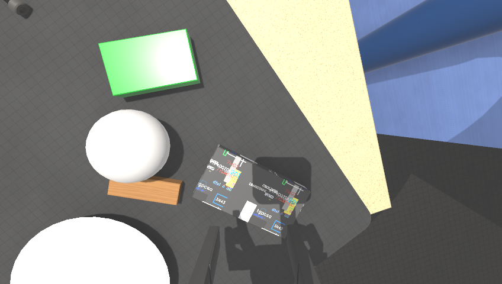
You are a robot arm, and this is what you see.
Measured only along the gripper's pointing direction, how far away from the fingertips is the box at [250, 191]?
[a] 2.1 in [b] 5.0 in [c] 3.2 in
[c] 3.2 in
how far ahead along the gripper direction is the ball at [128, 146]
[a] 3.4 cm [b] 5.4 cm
[a] 3.4 cm
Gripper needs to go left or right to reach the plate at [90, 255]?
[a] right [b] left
[b] left
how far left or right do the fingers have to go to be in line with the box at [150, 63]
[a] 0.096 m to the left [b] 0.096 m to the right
[a] 0.096 m to the left
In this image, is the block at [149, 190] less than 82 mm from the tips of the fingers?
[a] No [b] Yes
[a] No
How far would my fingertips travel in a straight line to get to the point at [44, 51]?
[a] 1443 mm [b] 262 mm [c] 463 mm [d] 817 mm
[b] 262 mm
